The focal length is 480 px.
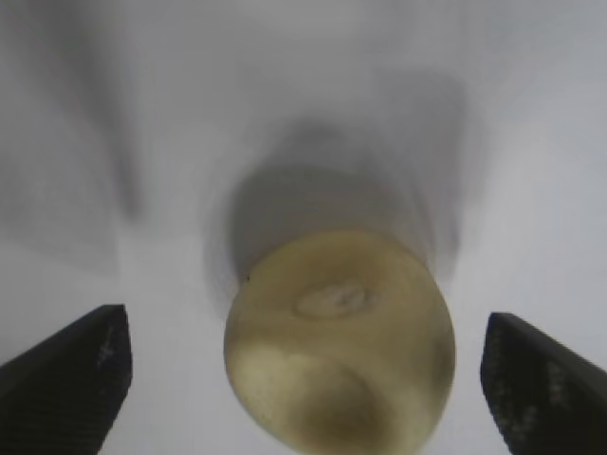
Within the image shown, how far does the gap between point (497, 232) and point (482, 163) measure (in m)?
0.022

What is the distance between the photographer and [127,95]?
0.124 meters

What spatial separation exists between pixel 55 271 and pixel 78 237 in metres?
0.016

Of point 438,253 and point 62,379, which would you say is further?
point 438,253

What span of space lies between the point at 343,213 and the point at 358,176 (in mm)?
12

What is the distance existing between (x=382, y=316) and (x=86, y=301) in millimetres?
96

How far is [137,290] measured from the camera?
0.500 ft

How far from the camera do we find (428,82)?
121mm

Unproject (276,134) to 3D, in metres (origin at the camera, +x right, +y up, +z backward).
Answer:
(-0.009, 0.023, -0.128)

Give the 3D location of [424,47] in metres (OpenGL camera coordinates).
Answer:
(0.028, 0.042, -0.117)

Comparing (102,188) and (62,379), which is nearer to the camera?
(62,379)

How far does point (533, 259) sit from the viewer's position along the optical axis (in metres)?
0.144

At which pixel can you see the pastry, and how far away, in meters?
(339, 351), 0.115 meters

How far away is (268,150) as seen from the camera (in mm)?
130

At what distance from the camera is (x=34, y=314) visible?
15.8 centimetres

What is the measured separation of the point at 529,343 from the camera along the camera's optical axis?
101 mm

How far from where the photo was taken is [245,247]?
0.144 m
